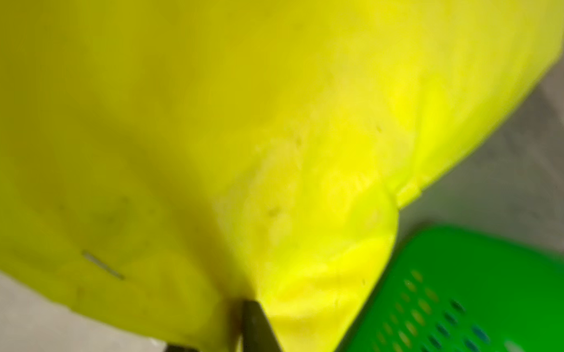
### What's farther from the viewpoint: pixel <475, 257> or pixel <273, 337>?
Pixel <475, 257>.

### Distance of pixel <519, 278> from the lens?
16.3 centimetres.

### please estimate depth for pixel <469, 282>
17.3 centimetres.

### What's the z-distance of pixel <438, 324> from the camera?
17.7 centimetres.

